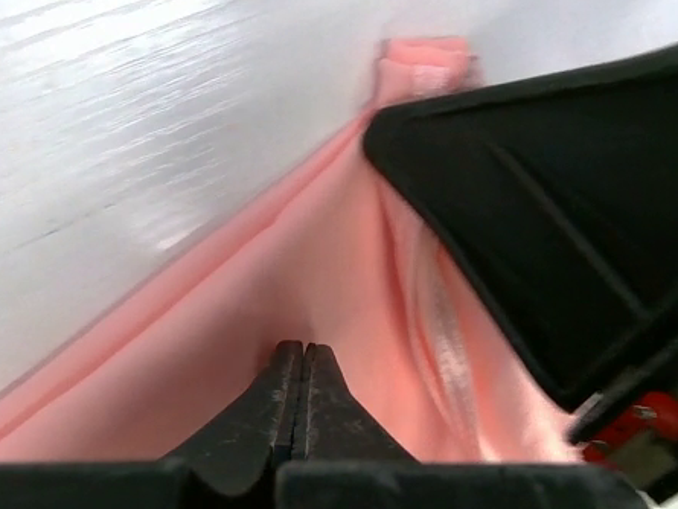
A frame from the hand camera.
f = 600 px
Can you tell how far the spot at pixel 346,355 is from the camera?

0.16 metres.

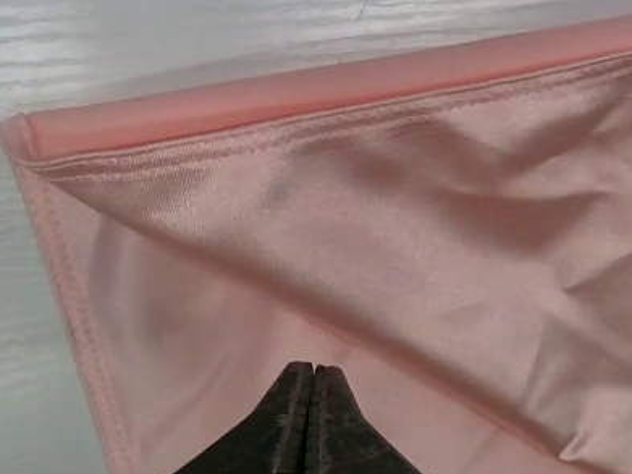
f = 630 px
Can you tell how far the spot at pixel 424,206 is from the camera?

0.19 metres.

